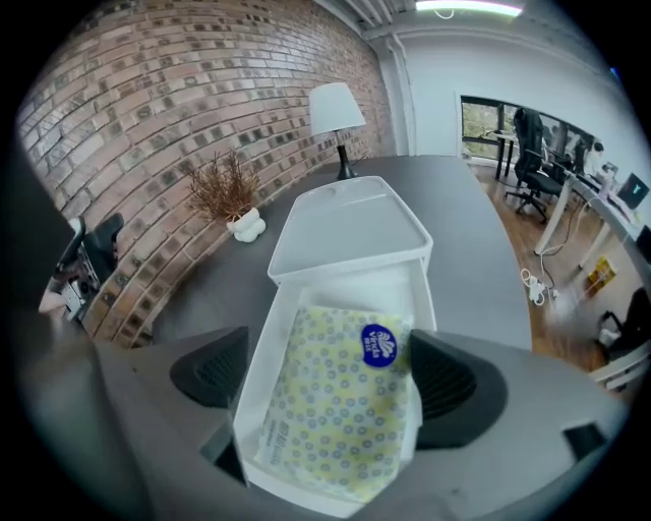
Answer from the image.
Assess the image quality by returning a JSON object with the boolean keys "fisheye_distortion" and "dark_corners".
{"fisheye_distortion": true, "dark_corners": true}
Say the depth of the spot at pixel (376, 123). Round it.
Approx. 160 cm.
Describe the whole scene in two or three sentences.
A wide-angle view looks over a grey table where a white container holds a yellow-green patterned packet with a blue label, with dark gripper fingers on either side. A table lamp with a white shade and a white pot of dried brown stems stand further back, next to a brick wall. On the right is an office area with a wooden floor, desks, a black office chair and a window.
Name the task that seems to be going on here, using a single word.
Packing
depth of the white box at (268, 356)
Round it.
Approx. 13 cm.
